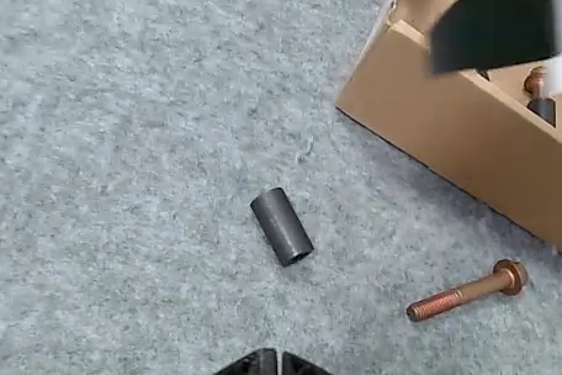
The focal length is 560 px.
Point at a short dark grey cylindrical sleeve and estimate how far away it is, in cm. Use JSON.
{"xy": [280, 225], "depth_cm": 25.3}
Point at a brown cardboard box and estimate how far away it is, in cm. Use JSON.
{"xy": [502, 156], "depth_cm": 27.6}
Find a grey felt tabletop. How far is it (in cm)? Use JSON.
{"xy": [69, 168], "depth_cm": 24.7}
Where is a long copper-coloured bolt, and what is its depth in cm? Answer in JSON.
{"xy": [465, 295], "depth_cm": 27.8}
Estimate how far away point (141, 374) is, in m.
0.223
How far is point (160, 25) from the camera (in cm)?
29.4
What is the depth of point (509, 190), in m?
0.294
